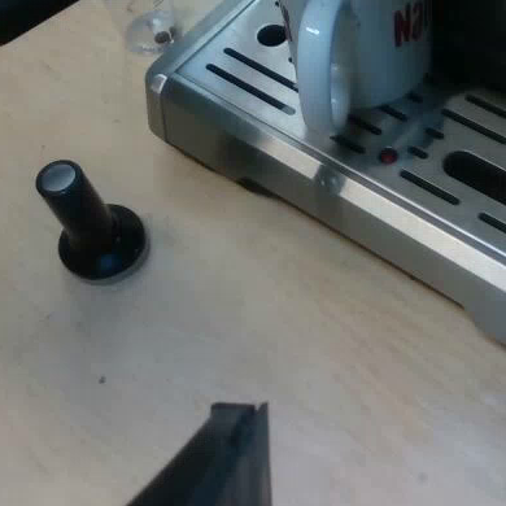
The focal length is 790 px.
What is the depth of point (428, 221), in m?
0.400
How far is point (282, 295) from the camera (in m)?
0.445
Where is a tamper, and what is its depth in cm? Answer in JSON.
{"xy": [88, 227], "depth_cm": 43.4}
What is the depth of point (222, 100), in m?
0.449
